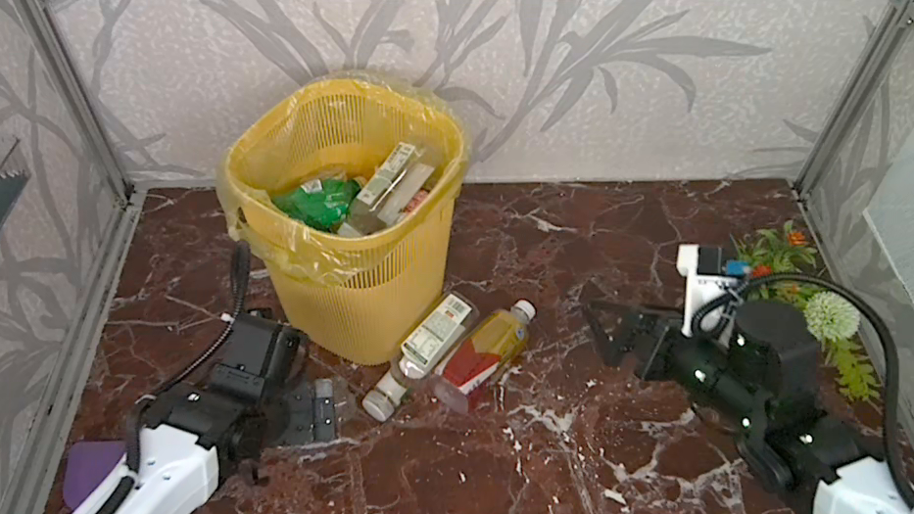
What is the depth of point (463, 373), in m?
0.93
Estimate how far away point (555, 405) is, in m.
0.97
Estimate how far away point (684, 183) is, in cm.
124.2
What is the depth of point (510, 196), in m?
1.22
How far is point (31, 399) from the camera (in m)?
1.02
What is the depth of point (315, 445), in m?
0.93
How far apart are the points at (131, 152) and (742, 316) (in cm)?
100.1
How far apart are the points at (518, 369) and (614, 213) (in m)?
0.35
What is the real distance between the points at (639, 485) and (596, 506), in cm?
6.5
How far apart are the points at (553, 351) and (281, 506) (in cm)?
42.0
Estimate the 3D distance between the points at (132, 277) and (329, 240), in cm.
49.7
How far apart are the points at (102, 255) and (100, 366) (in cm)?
26.0
